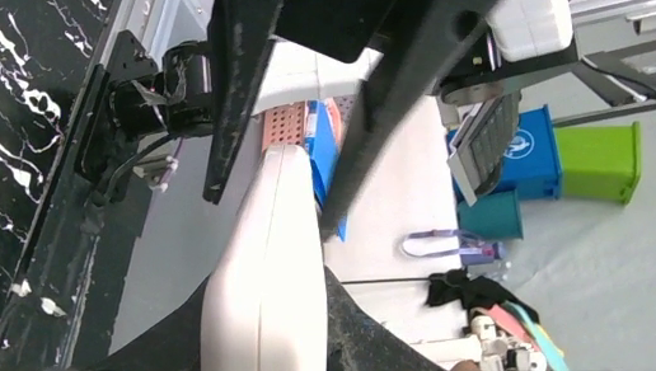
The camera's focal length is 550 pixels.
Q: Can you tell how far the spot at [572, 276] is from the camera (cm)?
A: Around 266.3 cm.
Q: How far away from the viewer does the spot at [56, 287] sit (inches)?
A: I'd estimate 18.4 in.
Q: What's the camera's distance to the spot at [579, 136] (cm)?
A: 281.7 cm, roughly.
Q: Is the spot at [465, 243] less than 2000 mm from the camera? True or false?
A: false
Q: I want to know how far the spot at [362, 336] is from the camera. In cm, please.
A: Maybe 9.3 cm.
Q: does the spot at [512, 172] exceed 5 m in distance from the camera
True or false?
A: false
